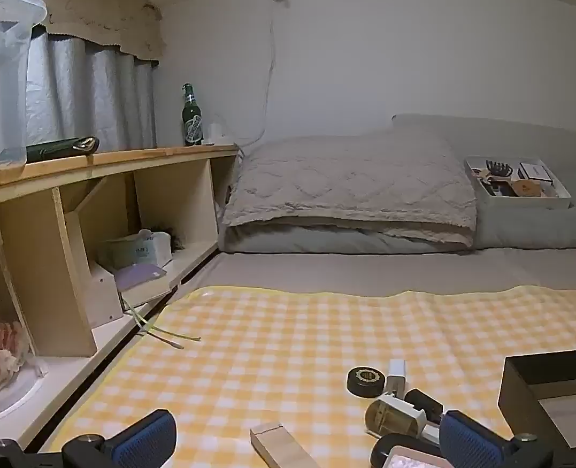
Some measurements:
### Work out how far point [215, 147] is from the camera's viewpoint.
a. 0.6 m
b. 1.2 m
b

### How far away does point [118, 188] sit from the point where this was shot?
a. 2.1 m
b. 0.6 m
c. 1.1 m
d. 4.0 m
c

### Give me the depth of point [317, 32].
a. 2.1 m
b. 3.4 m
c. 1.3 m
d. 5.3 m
c

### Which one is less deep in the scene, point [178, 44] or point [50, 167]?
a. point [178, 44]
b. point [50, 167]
b

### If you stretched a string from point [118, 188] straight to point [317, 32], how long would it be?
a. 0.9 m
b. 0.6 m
a

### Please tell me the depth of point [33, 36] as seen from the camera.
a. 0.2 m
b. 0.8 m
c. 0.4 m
b

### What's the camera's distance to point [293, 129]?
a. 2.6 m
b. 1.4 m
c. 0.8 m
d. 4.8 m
b

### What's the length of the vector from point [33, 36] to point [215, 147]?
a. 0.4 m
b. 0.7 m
b

